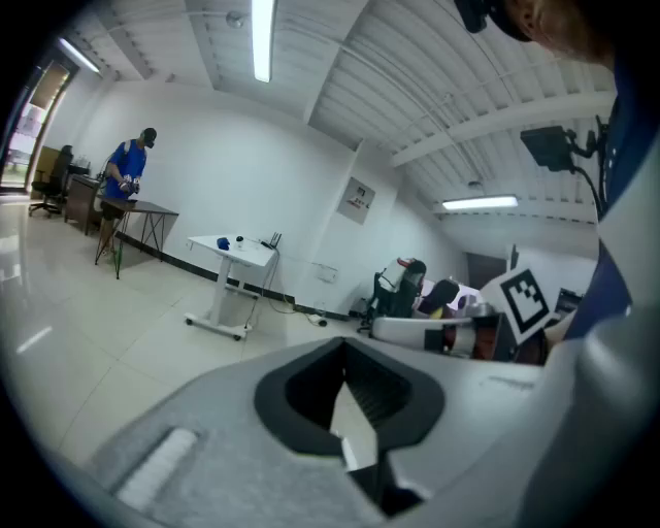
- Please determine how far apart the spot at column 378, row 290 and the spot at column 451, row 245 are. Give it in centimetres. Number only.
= 274.4
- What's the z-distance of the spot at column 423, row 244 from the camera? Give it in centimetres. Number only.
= 297.2
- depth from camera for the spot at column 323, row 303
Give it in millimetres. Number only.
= 2254
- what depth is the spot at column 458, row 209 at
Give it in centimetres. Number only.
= 260.8
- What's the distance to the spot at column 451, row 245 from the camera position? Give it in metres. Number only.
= 3.373
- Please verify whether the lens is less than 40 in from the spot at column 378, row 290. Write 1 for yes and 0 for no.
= 0
